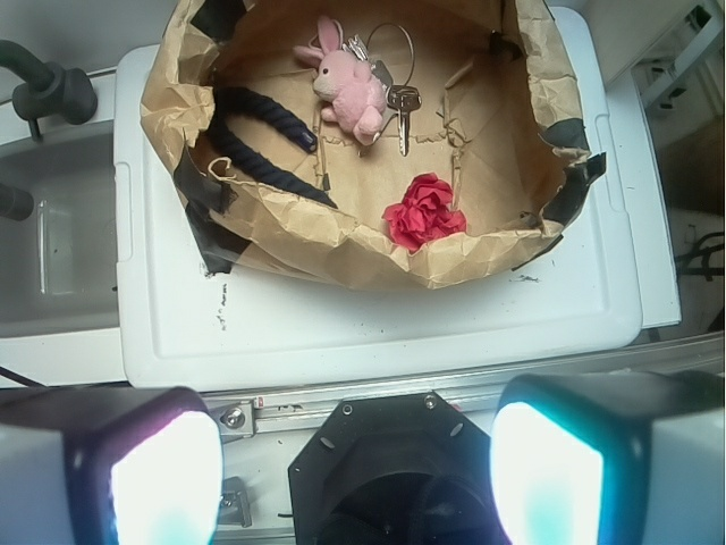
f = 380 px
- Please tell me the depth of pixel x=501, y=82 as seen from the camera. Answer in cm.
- 29.8 centimeters.
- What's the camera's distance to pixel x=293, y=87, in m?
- 0.305 meters.
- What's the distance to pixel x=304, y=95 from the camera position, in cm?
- 30.4 centimeters.
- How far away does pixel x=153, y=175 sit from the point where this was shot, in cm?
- 32.1 centimeters.
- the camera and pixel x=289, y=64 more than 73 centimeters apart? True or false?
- False.
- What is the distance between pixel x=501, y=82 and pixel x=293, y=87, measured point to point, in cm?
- 17.2 centimeters.
